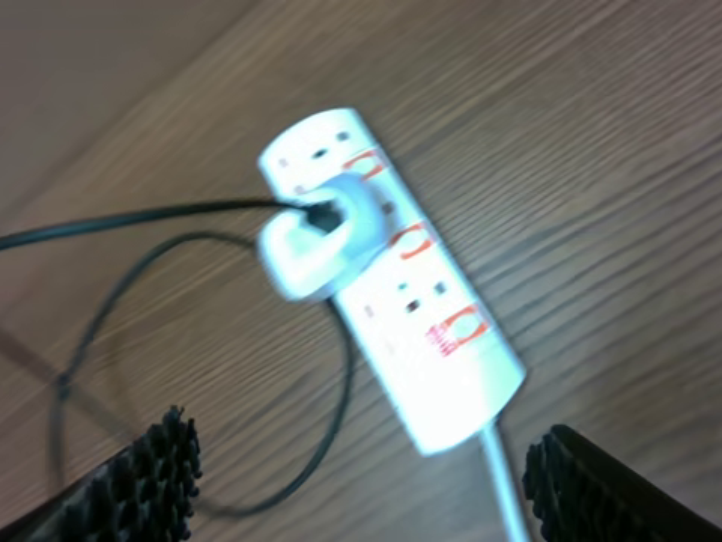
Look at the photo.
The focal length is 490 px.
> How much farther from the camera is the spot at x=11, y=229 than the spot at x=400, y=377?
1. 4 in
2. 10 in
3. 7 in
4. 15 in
3
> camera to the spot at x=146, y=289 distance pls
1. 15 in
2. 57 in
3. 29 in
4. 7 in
1
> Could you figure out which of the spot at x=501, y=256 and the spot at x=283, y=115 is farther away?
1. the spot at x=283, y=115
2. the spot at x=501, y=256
1
